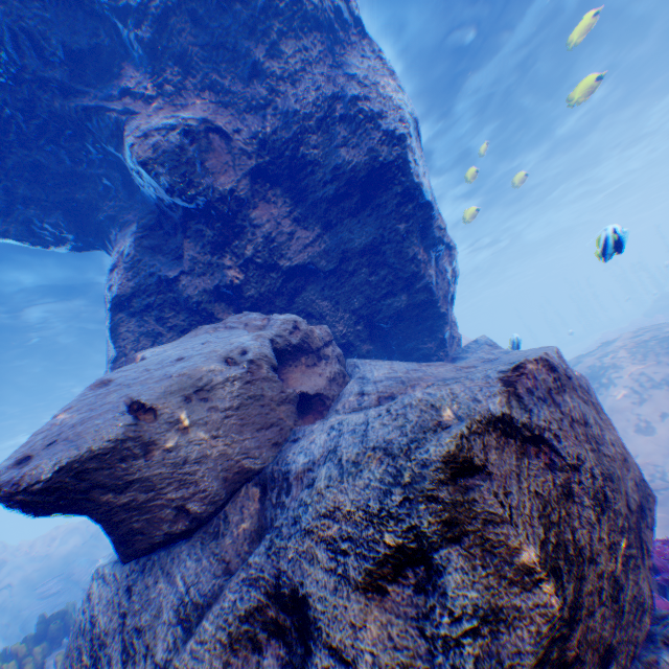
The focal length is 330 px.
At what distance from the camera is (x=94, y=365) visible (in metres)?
21.6

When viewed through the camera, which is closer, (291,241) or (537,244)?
(291,241)

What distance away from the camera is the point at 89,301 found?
50.2ft

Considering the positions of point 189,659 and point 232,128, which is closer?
point 189,659

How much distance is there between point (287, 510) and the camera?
2.35m

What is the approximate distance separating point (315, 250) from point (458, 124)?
13.2m

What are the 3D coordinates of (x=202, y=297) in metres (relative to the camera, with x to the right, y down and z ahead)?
(-2.09, -0.59, 5.29)

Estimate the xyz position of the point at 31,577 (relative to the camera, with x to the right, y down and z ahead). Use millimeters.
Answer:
(-13344, 10717, 14750)

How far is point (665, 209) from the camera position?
192 feet

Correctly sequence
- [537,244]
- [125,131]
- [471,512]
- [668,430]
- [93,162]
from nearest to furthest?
1. [471,512]
2. [125,131]
3. [93,162]
4. [668,430]
5. [537,244]

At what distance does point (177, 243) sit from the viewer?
208 inches

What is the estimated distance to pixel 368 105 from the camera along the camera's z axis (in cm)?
504

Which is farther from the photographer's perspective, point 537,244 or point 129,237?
point 537,244

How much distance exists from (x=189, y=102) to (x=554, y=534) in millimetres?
6347

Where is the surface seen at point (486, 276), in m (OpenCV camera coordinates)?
(21.57, -8.23, 47.44)

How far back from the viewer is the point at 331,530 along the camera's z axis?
1905 mm

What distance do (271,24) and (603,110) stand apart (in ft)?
74.2

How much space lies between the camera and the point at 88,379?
2327cm

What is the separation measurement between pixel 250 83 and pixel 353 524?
5943 mm

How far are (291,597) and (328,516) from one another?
0.49 metres

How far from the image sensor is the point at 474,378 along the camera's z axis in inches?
115

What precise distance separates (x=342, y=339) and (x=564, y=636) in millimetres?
4942

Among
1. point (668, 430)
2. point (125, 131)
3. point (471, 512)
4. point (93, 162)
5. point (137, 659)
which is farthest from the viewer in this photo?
point (668, 430)
